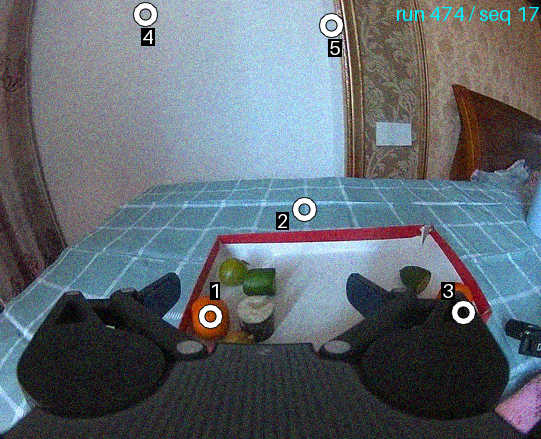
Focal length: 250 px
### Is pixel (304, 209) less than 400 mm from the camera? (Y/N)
N

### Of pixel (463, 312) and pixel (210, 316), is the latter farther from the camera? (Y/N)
Y

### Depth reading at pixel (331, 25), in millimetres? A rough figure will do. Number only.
679

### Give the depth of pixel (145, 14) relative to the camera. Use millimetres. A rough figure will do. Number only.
608

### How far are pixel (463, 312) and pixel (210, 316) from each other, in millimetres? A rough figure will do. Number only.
195

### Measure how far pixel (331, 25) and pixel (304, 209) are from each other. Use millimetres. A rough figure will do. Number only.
694

